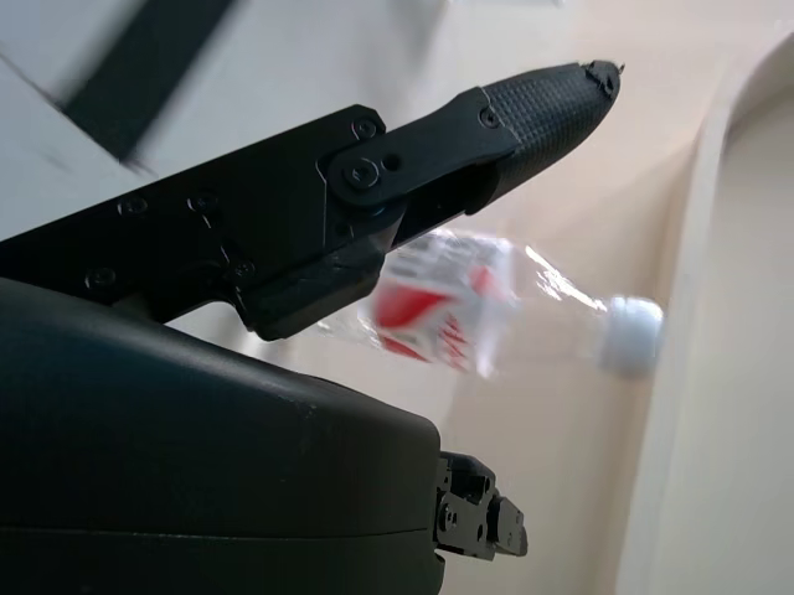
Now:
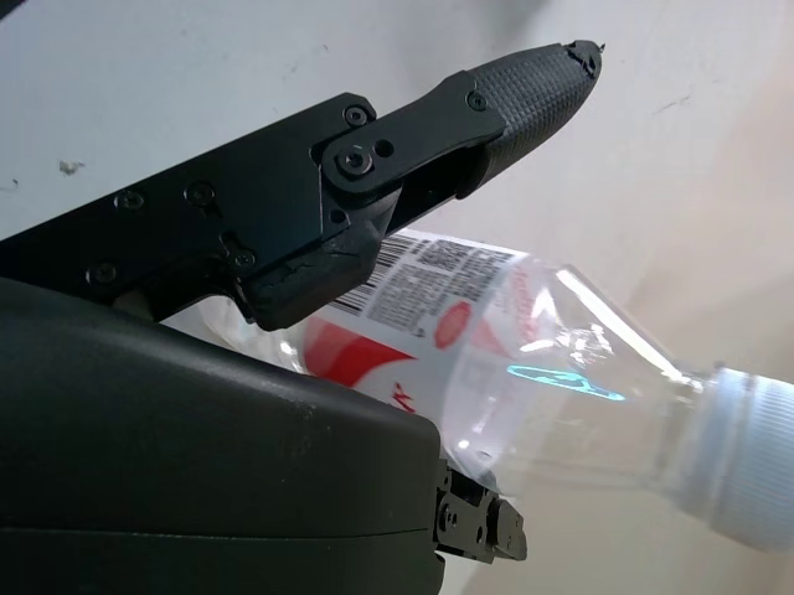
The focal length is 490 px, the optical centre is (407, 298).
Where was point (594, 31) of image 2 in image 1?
[470, 32]
